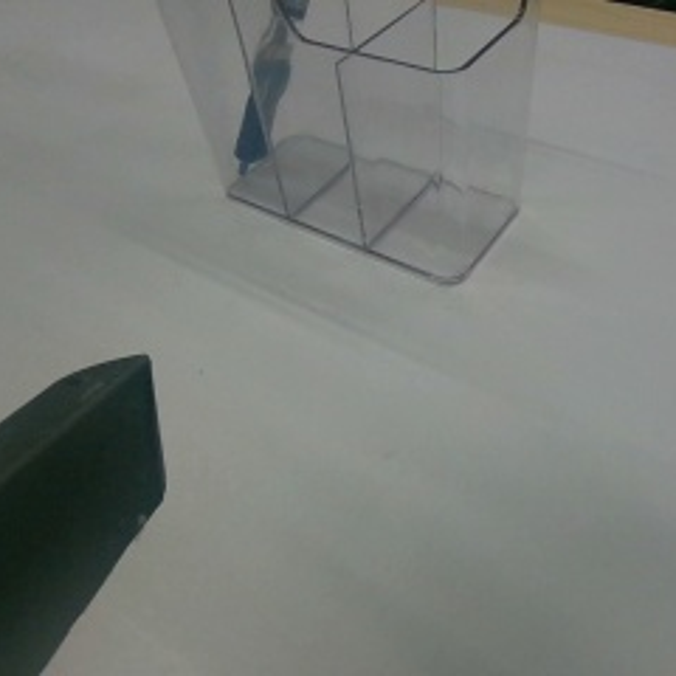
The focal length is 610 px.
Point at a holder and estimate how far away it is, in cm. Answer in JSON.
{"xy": [395, 128], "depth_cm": 19.6}
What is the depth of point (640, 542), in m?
0.170
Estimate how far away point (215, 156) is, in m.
0.267
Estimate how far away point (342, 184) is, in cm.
23.2
